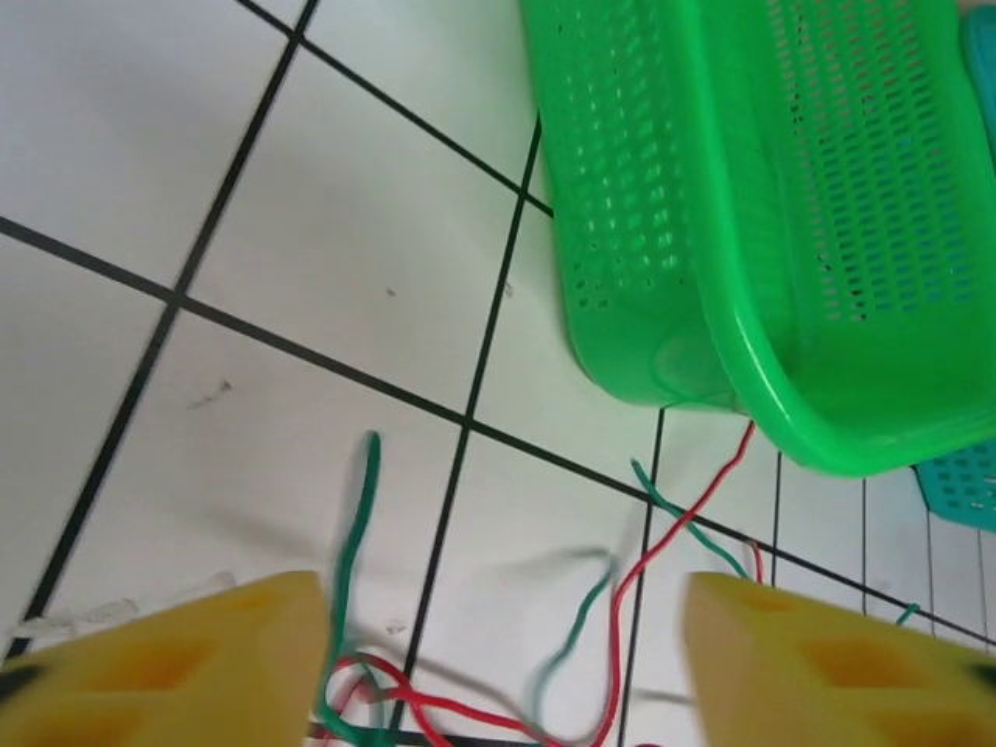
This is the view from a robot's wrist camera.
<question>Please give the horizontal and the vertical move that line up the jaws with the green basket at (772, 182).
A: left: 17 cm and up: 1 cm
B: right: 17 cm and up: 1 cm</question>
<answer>B</answer>
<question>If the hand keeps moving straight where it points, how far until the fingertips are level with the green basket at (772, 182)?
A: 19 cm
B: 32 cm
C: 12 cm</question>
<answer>B</answer>
